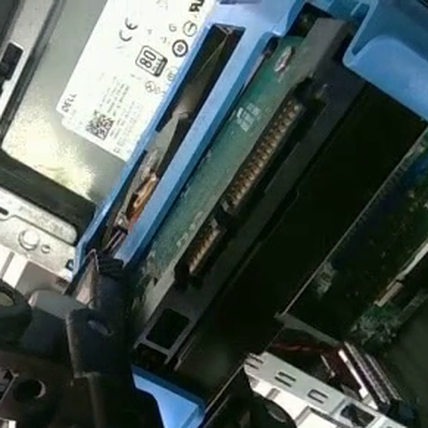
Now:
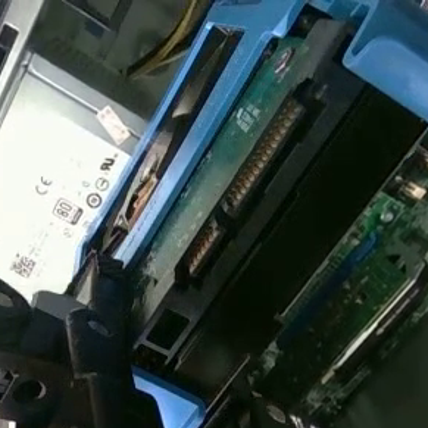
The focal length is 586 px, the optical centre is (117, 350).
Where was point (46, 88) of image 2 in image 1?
out of view
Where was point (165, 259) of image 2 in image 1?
moved
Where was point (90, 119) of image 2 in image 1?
out of view
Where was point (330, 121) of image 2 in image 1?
moved
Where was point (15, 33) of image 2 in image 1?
out of view
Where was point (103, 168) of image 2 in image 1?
[193, 9]
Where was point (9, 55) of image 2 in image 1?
out of view
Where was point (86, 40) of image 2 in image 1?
out of view
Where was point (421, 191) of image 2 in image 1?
out of view
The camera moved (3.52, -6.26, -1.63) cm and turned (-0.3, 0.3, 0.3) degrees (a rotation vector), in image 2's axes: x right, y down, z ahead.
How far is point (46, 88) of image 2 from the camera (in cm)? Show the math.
In image 1: out of view, so can't triangulate
Estimated depth ≈ 23.7 cm
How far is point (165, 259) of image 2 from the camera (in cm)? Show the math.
In image 1: it moved, so can't triangulate
Estimated depth ≈ 13.5 cm
